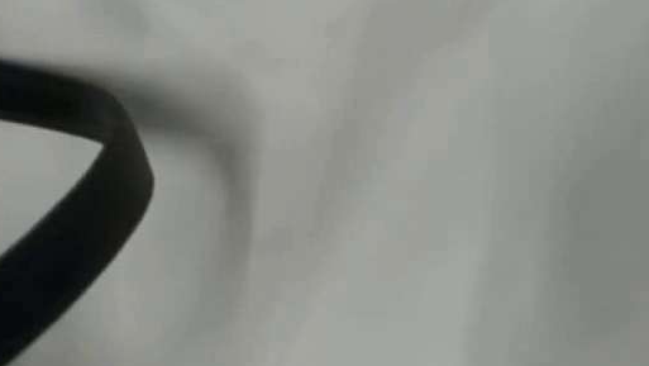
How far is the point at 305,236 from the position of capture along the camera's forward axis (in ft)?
0.792

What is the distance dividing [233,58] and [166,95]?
0.78 inches

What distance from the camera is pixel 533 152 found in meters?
0.220

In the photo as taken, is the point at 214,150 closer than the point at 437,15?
No

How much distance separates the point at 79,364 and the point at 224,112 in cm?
8.5

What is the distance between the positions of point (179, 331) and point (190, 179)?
0.042 m

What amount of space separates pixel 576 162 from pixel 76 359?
0.147m

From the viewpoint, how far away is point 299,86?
23.3 centimetres

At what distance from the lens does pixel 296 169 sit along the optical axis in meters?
0.238

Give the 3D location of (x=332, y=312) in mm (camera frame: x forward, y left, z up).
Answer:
(245, -2, -34)

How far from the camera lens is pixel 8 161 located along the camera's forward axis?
0.258 m

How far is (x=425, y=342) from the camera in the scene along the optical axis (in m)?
0.240

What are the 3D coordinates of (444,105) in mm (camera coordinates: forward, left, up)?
(223, -29, 18)

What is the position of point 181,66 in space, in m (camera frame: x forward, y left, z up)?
(0.239, 0.033, 0.027)

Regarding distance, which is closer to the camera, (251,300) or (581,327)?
(581,327)

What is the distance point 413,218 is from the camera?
23.2 cm

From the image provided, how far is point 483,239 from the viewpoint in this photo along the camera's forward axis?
0.750 ft

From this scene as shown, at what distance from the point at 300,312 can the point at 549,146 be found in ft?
0.259

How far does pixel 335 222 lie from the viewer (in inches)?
9.40

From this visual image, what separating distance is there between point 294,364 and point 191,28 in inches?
3.48

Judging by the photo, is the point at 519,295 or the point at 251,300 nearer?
the point at 519,295
